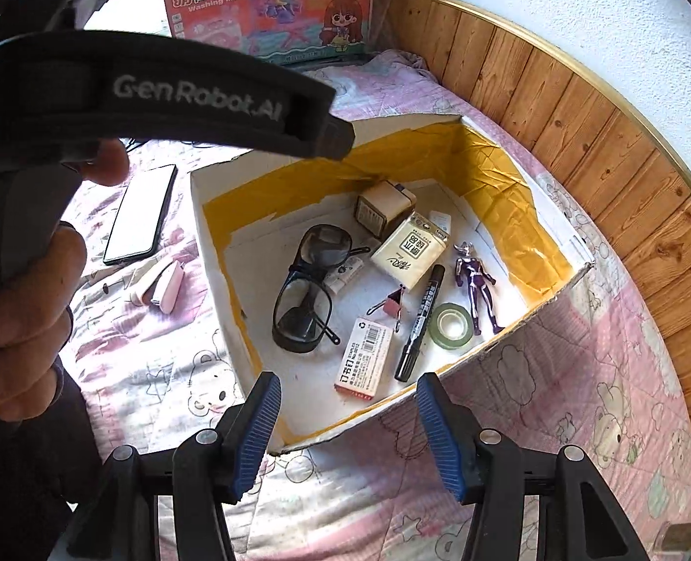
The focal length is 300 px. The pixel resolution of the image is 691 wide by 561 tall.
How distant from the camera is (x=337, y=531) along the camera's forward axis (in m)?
0.195

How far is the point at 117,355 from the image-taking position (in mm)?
252

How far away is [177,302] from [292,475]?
0.211 meters

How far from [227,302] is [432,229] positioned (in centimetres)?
21.4

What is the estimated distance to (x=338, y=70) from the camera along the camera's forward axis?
0.560 meters

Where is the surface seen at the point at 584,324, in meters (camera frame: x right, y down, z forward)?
(0.321, 0.052, 0.309)

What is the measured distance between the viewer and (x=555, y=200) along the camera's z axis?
0.417m

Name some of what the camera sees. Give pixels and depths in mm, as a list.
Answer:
- phone [142, 213]: 341 mm
- black marker [422, 321]: 284 mm
- white cardboard box [495, 164]: 287 mm
- tissue pack [408, 250]: 299 mm
- pink stapler [159, 281]: 280 mm
- tape roll [451, 324]: 295 mm

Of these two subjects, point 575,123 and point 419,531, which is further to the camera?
point 575,123

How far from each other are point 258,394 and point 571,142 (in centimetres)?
59.3

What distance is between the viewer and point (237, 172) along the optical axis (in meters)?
0.245

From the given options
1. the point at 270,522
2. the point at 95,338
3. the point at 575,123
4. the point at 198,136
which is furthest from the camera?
the point at 575,123

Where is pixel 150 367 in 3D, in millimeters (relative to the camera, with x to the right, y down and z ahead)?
(-200, 86, 252)

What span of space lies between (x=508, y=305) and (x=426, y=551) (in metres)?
0.278

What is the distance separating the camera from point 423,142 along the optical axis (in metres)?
0.321

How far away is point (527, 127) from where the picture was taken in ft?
1.485

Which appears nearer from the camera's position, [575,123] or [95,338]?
[95,338]

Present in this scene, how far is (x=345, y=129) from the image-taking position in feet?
0.382
